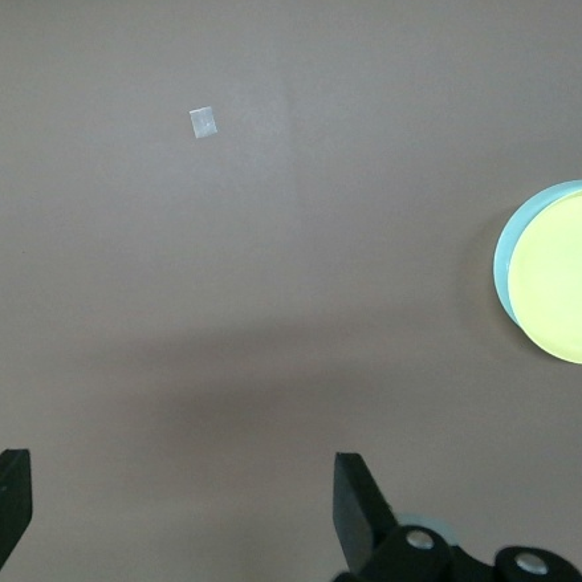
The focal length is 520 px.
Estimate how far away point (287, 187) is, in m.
0.560
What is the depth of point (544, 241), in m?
0.543
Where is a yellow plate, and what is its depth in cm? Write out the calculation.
Location: (573, 264)
Edges: (572, 194), (572, 361)
Size in the image = 361 - 194 = 167 px
True size ≈ 18.1 cm
Distance from the camera = focal length * true size / size in the image = 520 * 18.1 / 167 = 56.4 cm
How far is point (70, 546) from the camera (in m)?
0.635
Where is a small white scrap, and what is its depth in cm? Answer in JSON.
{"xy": [202, 117], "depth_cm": 55.5}
